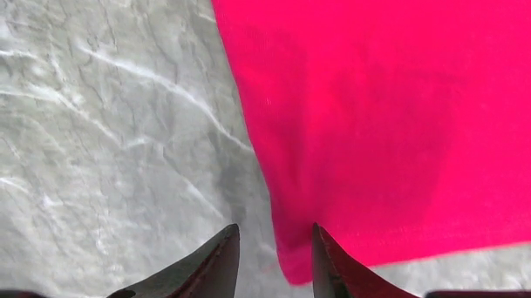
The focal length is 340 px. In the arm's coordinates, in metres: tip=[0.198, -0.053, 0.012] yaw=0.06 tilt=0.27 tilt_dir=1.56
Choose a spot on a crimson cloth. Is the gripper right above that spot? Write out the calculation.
Crimson cloth: pixel (399, 102)
Going straight down, the gripper lands at: (274, 226)
Gap right in the image ≈ 0.045 m
Gap up in the image ≈ 0.056 m
Image right, in the arm's axes = (cos(yaw), sin(yaw)) = (cos(0.06), sin(0.06)) = (0.998, 0.060)
Image up, in the arm's axes = (-sin(yaw), cos(yaw)) = (-0.060, 0.998)
Move = gap right × image right + gap up × image up = 0.045 × (0.998, 0.060) + 0.056 × (-0.060, 0.998) = (0.042, 0.059) m
Target = tip + move = (0.198, -0.053) + (0.042, 0.059) = (0.240, 0.006) m
Distance to move = √(0.042² + 0.059²) = 0.072 m
Lined up (within 0.02 m)? 0.072 ≥ 0.02, so no
